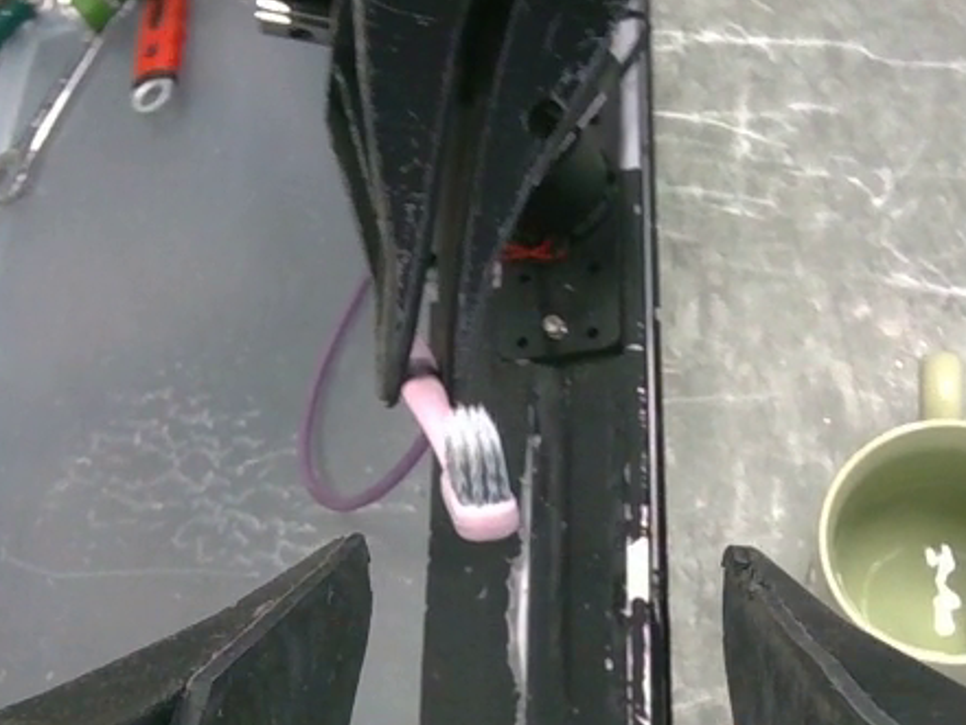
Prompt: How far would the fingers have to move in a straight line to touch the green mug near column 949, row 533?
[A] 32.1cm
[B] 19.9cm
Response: [A]

